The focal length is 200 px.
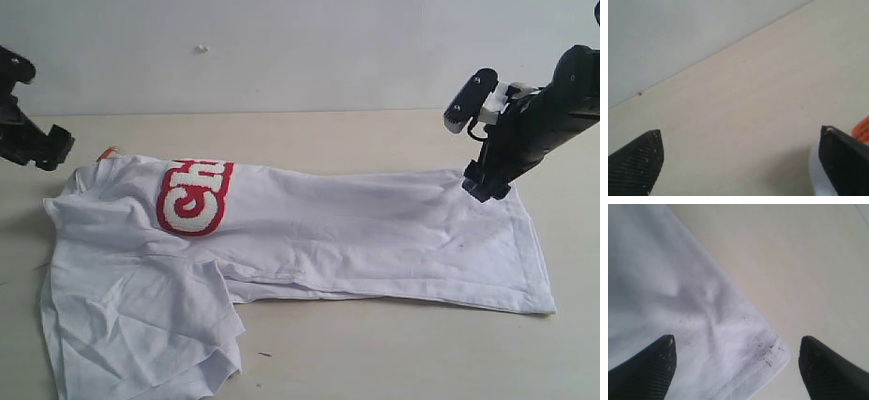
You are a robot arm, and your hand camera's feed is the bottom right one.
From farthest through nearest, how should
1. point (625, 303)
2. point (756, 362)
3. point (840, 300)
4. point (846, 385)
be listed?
1. point (840, 300)
2. point (756, 362)
3. point (625, 303)
4. point (846, 385)

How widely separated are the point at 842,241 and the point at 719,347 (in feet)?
0.580

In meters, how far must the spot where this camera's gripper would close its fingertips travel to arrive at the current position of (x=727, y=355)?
0.049

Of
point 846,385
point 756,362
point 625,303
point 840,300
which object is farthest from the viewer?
point 840,300

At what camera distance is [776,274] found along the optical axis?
190mm

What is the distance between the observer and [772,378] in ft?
0.589

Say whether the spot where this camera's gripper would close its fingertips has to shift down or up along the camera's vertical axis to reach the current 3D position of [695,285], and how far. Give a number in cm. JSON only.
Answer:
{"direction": "up", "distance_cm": 3.9}

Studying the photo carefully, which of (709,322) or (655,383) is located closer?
(655,383)

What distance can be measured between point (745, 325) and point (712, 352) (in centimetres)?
3.6

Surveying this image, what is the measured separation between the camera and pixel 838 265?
0.221m

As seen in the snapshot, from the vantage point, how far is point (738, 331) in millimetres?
170

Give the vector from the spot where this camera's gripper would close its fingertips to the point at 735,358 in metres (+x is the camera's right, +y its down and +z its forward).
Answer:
(-0.001, 0.021, 0.047)

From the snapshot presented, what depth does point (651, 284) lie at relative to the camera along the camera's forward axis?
0.147m

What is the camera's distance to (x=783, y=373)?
0.184m

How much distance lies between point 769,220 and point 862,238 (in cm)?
12.7

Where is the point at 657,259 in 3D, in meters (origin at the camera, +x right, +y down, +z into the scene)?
(-0.059, -0.026, 0.151)

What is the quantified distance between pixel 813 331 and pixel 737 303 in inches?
3.38

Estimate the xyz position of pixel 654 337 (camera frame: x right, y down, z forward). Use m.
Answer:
(-0.060, 0.031, 0.146)

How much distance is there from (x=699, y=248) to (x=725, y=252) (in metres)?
0.022

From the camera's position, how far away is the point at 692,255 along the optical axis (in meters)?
0.161

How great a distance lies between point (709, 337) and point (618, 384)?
94 mm

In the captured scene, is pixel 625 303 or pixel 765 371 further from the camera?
pixel 765 371

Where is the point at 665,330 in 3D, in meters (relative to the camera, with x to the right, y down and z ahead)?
(-0.054, 0.027, 0.149)

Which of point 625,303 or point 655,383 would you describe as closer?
point 655,383

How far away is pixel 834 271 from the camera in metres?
0.218

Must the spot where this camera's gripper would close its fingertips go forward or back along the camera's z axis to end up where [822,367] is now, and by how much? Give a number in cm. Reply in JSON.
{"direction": "back", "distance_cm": 2.7}

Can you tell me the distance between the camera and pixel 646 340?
0.144 metres
